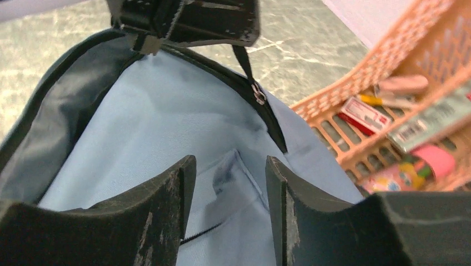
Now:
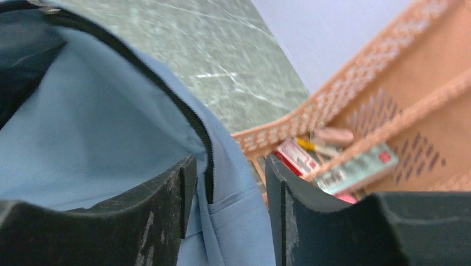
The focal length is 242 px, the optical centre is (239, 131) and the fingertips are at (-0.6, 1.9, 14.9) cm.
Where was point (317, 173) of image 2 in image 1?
[391, 127]
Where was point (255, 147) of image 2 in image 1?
[317, 113]
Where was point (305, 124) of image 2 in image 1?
[368, 78]
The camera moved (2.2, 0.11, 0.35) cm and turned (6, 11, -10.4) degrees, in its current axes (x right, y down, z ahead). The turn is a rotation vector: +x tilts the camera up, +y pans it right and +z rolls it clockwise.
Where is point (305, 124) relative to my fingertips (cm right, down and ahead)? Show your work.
Same point in image 1: (368, 78)
Lens distortion: small, but the shift is too small to rely on once the turn is undone
Estimated depth ≈ 38.6 cm
Right of the camera = (x − centre x) × depth ÷ focal length = (305 − 239) × 38.6 ÷ 242 = 10.5 cm
Down from the camera = (y − centre y) × depth ÷ focal length = (124 − 131) × 38.6 ÷ 242 = -1.1 cm
From the fingertips = (right, down, depth) − fingertips = (10.5, -1.1, 38.6) − (-0.6, 1.9, 14.9) = (11.1, -3.0, 23.7) cm
Between the fingers? no
